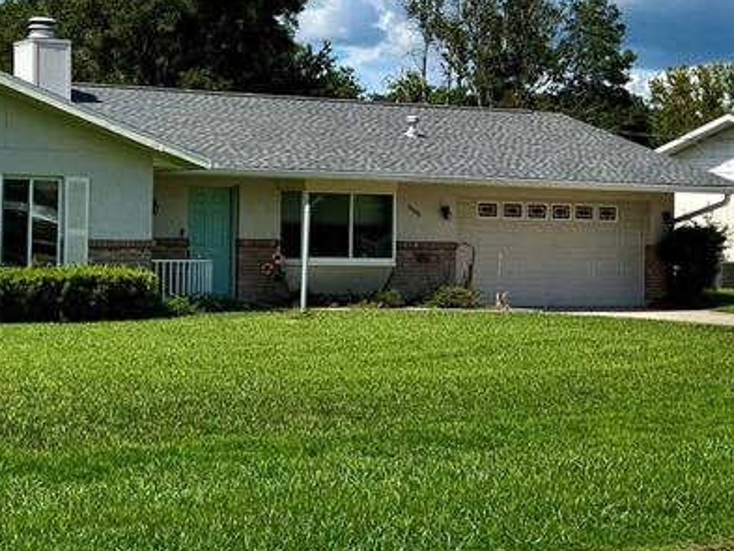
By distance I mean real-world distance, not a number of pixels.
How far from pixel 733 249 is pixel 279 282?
13.8 meters

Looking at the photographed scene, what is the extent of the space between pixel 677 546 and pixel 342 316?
1244 centimetres

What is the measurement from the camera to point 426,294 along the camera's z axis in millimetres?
23591

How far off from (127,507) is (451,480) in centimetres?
199

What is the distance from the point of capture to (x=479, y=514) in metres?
7.41

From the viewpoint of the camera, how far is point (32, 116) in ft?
62.9

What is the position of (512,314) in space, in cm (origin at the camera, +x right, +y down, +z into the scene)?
(207, 55, 2068)

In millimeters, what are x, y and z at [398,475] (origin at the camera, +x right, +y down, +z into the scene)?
(172, 1161, 8329)

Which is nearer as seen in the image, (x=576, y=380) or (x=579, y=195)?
(x=576, y=380)

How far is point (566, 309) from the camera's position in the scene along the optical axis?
24.8 metres

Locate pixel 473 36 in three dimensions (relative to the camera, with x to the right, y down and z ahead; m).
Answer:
(3.60, -8.15, 47.77)

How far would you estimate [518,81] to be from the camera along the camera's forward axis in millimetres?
48263

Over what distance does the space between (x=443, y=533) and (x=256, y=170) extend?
15.0 meters

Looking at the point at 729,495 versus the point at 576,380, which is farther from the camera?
the point at 576,380

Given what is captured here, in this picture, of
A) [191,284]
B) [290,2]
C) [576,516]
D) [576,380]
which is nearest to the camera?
[576,516]

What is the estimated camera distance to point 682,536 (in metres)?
7.35

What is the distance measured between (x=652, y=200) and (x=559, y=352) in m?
11.5

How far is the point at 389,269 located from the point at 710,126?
476 inches

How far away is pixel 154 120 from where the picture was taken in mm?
23512

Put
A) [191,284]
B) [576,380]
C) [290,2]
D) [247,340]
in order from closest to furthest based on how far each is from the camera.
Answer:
[576,380] → [247,340] → [191,284] → [290,2]

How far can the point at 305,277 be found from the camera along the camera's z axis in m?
21.4

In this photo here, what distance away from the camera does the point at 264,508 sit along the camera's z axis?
7.27 metres

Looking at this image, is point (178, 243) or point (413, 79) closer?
point (178, 243)
